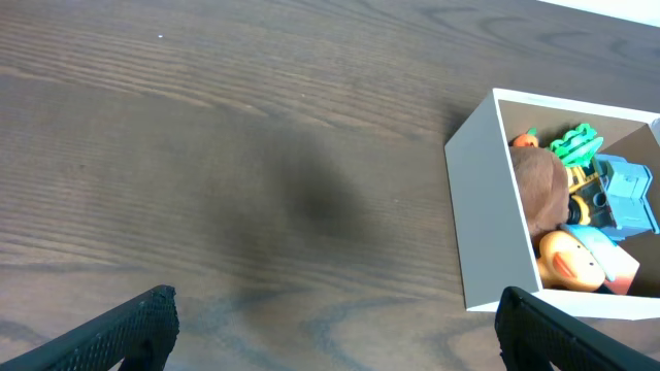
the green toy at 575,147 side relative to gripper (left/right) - right
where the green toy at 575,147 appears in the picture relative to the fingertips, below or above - above
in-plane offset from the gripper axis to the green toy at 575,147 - right: 24.2 cm and down: 3.8 cm
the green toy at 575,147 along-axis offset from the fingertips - 24.2 cm
